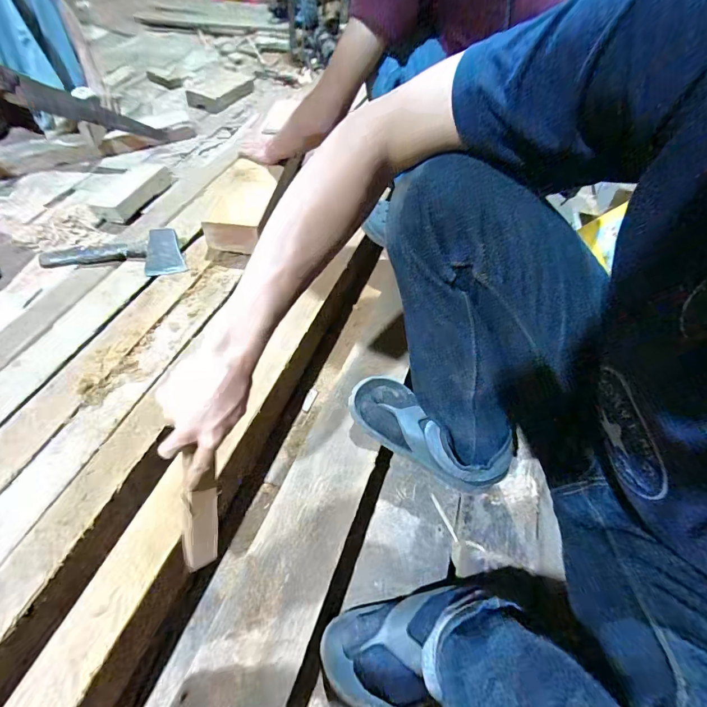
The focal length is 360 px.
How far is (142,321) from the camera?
65.8 centimetres

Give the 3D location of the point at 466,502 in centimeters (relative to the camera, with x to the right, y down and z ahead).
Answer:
(18.9, 25.1, 60.4)

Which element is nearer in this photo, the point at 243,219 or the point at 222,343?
the point at 222,343

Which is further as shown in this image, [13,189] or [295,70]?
[295,70]

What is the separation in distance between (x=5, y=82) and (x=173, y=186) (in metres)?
0.595

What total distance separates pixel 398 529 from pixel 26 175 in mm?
1611

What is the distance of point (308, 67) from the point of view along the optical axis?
5.865 feet

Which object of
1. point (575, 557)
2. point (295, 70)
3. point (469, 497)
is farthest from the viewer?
point (295, 70)

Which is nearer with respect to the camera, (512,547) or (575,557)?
(575,557)

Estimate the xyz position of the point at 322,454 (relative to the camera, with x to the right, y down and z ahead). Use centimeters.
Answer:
(-5.0, 16.1, 57.4)

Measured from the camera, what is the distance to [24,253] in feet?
3.227

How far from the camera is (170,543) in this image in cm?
43.7

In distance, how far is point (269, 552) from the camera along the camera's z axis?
482 mm

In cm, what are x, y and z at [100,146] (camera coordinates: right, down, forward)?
(-93.5, -76.5, 132.8)

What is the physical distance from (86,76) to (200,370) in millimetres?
1700

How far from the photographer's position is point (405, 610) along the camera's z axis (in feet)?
1.499

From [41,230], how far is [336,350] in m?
0.966

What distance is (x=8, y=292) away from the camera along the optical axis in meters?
0.807

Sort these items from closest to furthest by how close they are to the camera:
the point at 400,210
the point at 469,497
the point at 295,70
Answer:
the point at 400,210 → the point at 469,497 → the point at 295,70

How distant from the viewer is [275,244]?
1.163 feet

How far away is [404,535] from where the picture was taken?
1.890 ft

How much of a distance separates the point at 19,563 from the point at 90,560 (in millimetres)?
69

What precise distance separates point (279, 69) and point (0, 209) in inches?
56.97
